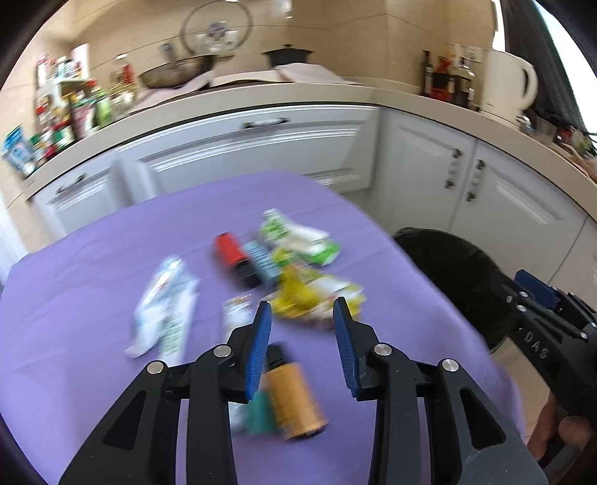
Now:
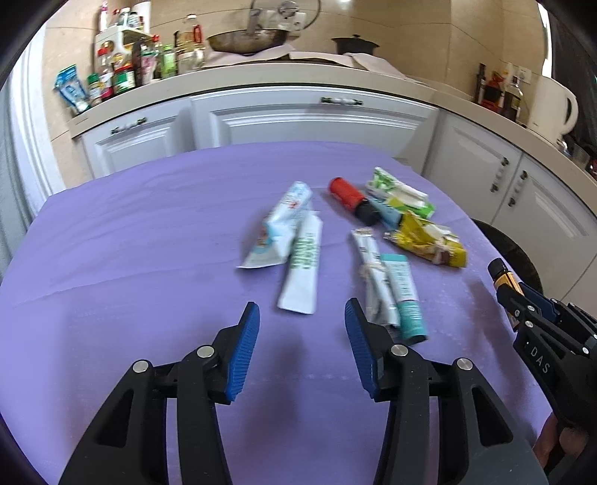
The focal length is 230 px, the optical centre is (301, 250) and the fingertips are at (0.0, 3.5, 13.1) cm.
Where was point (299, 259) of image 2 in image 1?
[170, 342]
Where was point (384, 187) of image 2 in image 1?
[273, 234]
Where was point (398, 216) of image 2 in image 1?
[279, 274]
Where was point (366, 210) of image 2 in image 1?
[244, 273]
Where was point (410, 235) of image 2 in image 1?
[292, 298]
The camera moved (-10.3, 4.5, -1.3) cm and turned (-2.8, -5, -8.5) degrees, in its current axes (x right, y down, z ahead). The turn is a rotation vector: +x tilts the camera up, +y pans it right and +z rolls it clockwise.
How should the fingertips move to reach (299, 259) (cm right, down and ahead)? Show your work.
Match in image 1: (170, 342)
Lens distortion: too large to triangulate
Estimated depth ≈ 17.7 cm
Right of the camera = (x − centre x) × depth ÷ focal length = (299 − 301) × 17.7 ÷ 230 = -0.2 cm
Down from the camera = (y − centre y) × depth ÷ focal length = (259 − 250) × 17.7 ÷ 230 = 0.7 cm
Offset = (right, down, depth) − fingertips = (-0.2, 0.7, 17.7) − (0.0, 3.5, 13.1) = (-0.2, -2.8, 4.6) cm
If I closed now, would that point be between the fingertips? no
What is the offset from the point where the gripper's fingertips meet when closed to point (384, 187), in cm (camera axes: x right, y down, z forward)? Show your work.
Match in image 1: (273, 234)
Lens distortion: too large to triangulate
Estimated depth ≈ 25.5 cm
Right of the camera ≈ 9.9 cm
Down from the camera ≈ -7.6 cm
Offset = (right, down, depth) − fingertips = (9.9, -7.6, 25.5) − (0.0, 3.5, 13.1) = (9.9, -11.1, 12.4) cm
If I closed now, would that point be between the fingertips? no
